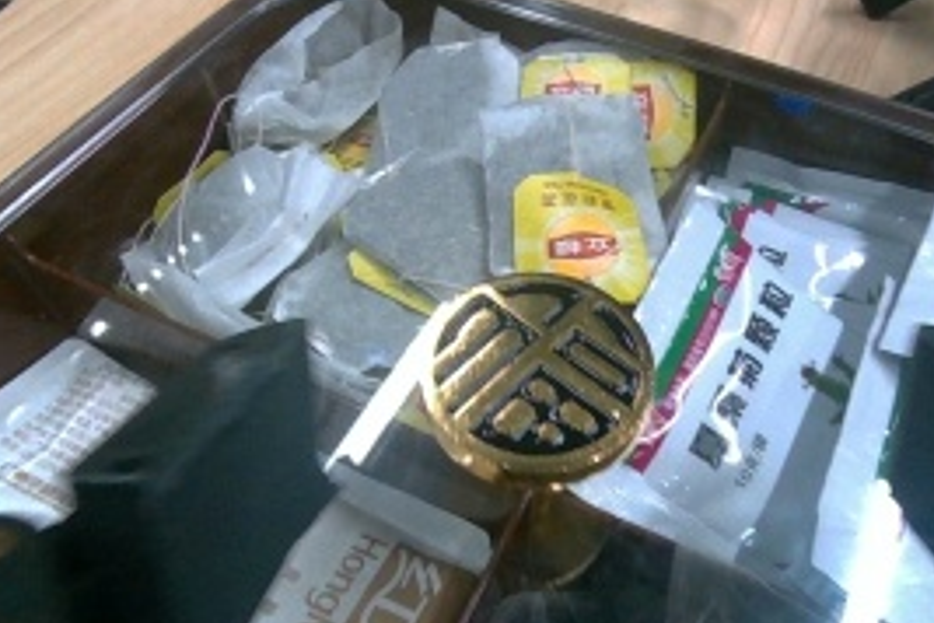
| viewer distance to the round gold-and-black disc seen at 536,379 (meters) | 0.103 |
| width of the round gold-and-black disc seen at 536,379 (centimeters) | 3.0 |
